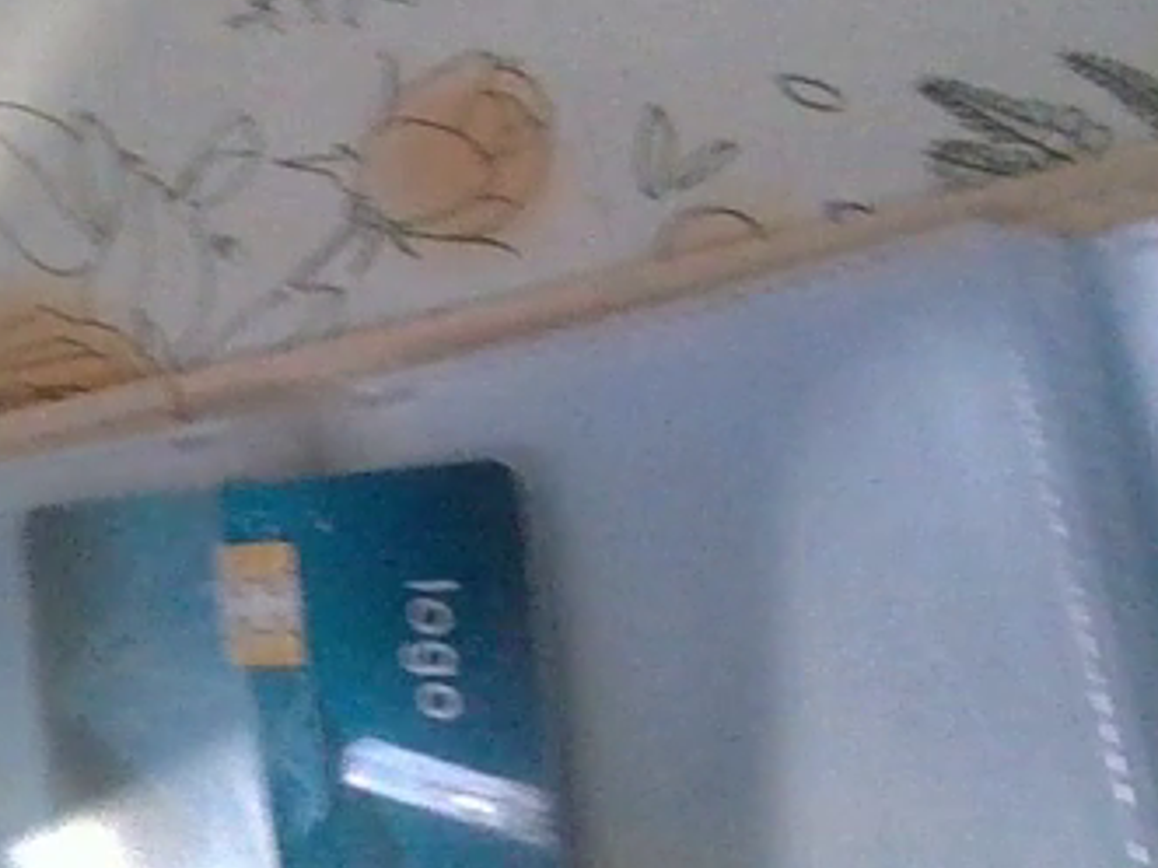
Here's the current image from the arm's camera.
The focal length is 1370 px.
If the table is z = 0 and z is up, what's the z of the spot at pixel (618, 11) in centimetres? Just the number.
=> 0.0
